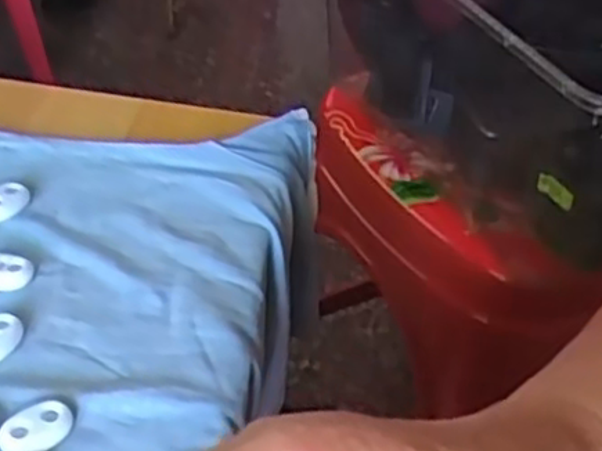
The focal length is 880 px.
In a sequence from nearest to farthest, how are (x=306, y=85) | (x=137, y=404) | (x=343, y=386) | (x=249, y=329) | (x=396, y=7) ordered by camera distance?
(x=137, y=404) → (x=249, y=329) → (x=396, y=7) → (x=343, y=386) → (x=306, y=85)

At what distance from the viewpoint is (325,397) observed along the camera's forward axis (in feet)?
3.326

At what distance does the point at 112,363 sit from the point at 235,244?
0.075m

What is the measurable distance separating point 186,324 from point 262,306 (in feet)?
0.101

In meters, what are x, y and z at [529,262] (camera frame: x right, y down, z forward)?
(0.136, 0.022, 0.527)

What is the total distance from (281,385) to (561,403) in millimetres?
155

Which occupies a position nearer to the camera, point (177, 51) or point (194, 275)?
point (194, 275)

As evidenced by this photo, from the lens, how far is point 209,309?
0.319 metres

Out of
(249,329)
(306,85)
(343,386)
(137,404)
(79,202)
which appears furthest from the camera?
(306,85)

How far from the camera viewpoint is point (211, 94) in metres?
1.533

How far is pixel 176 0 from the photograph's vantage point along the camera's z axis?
5.742ft

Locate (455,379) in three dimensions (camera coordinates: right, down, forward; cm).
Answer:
(9.9, 9.9, 56.6)

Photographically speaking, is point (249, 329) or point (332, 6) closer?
point (249, 329)

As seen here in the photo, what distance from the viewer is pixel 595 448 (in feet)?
0.599

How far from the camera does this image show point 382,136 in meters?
0.616

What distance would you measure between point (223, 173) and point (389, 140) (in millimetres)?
252

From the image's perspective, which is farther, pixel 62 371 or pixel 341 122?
pixel 341 122

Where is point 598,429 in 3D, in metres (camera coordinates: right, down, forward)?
(0.064, 0.044, 0.190)

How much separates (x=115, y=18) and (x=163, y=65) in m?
0.182

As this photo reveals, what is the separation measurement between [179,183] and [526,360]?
0.915ft

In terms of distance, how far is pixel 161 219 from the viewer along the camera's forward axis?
1.177 feet

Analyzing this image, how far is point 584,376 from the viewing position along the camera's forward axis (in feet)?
0.682

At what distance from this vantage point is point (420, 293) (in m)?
0.566
